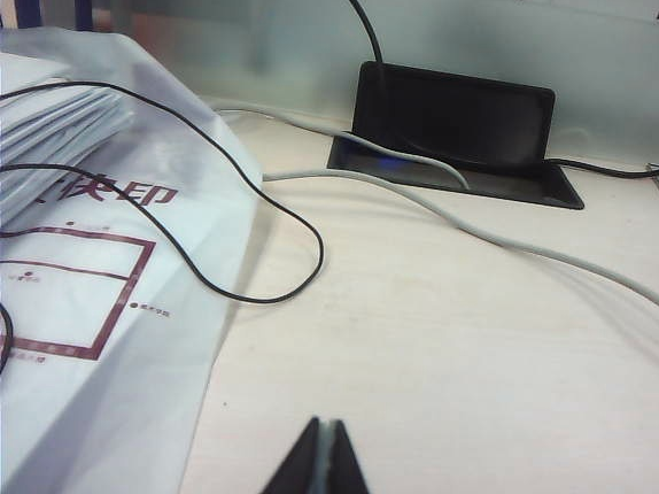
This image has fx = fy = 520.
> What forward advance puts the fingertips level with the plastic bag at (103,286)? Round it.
Close to 17 cm.
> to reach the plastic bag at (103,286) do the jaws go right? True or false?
false
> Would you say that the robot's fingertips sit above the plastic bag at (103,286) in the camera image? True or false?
False.
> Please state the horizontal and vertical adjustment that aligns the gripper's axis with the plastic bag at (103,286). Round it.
Move 14 cm left and 9 cm down.
